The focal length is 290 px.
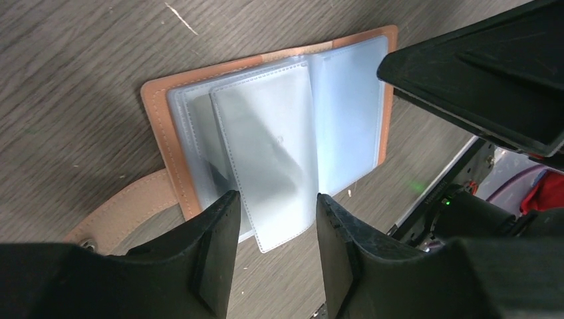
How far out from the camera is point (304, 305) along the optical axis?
0.869 feet

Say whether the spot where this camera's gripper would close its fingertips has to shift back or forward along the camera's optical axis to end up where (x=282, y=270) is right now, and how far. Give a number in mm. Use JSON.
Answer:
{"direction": "forward", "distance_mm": 76}

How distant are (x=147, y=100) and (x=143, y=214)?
56 millimetres

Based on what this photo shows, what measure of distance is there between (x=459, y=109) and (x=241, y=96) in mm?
99

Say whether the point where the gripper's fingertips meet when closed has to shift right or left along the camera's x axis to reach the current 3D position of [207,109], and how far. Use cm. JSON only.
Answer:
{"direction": "left", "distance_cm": 3.1}

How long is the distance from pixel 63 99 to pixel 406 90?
146 millimetres

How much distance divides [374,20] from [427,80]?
6.2 cm

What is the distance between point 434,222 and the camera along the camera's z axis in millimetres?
307

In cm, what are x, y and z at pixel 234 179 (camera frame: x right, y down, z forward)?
(-2.5, 0.9, 15.0)

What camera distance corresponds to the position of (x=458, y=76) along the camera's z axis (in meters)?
0.13

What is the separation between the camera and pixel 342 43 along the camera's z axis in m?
0.16

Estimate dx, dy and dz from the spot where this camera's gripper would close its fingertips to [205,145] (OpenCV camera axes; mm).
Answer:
(-34, -25, -14)

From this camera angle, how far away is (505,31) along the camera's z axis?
12.0cm

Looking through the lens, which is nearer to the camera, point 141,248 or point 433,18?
point 141,248

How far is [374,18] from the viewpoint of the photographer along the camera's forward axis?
0.17 metres

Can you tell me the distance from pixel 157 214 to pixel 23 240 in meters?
0.05

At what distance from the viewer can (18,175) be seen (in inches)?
4.26

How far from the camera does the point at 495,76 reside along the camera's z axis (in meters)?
0.12

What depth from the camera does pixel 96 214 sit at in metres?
0.12

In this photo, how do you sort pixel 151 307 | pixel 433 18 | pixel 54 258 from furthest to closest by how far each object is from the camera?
pixel 433 18 > pixel 151 307 > pixel 54 258

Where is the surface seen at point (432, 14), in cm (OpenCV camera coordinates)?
(10.5, -10.3, 19.8)

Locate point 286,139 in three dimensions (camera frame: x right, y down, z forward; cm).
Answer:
(0.2, -1.2, 15.7)

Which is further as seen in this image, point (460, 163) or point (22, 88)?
point (460, 163)

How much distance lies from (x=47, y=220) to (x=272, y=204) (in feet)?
0.35

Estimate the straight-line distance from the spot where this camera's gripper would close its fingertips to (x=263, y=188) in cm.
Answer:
1.5

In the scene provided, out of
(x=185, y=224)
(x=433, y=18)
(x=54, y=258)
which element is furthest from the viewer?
(x=433, y=18)

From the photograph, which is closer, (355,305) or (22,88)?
(355,305)
